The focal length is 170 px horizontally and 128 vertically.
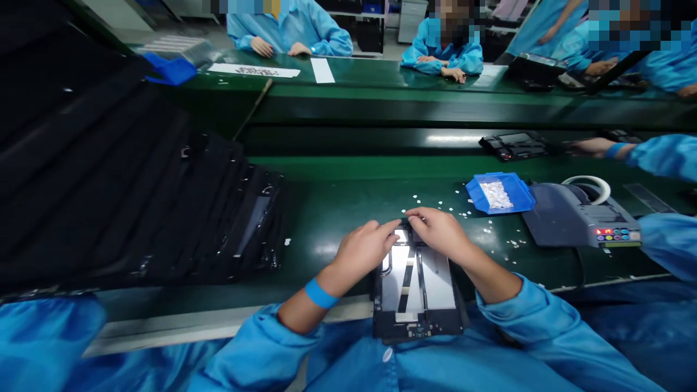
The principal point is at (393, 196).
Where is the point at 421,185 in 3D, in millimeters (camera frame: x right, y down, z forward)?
(78, -40, 481)

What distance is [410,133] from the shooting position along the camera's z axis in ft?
2.094

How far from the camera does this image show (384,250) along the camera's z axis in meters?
0.309

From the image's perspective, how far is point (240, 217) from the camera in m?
0.274

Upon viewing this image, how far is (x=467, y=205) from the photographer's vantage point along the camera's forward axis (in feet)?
1.552

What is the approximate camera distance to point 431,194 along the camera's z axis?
1.570ft

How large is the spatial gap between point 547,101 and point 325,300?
1506 mm

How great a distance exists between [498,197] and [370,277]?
42.4 centimetres

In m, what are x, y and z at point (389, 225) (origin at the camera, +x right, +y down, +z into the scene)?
(-0.008, 0.078, 0.340)

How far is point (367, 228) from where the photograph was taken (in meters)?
0.325

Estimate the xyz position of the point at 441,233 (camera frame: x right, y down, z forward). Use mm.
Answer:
(79, 83, 288)

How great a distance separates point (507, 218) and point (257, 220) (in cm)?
56.6

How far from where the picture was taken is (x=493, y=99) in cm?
100.5

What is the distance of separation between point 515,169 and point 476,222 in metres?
0.319

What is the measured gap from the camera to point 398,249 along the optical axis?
0.357m

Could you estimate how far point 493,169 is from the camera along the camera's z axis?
0.566 metres
